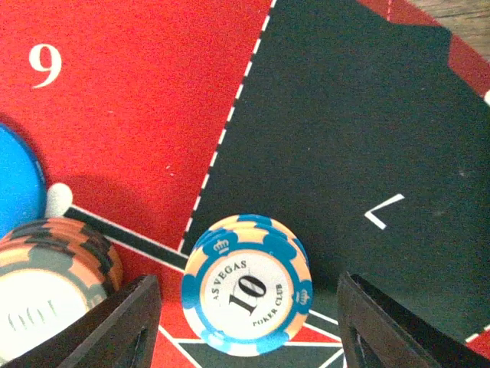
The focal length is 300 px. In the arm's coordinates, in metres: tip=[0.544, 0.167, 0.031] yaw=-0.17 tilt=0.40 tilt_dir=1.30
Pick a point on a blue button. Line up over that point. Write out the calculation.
Blue button: pixel (14, 188)
Where the gripper would land: (248, 291)
Error right in the image ≈ -0.072 m
Error up in the image ≈ 0.032 m
Image right, in the arm's axes = (cos(yaw), sin(yaw)) = (cos(-0.17), sin(-0.17)) = (0.986, -0.169)
Image up, in the arm's axes = (-sin(yaw), cos(yaw)) = (0.169, 0.986)
Move = error right * image right + error up * image up = -0.072 * (0.986, -0.169) + 0.032 * (0.169, 0.986) = (-0.066, 0.044) m
New position = tip + move = (0.544, 0.167) + (-0.066, 0.044) = (0.478, 0.211) m
Length of the move = sqrt((-0.066)^2 + 0.044^2) = 0.079 m
Lined up before moving (within 0.02 m)? 0.079 >= 0.02, so no
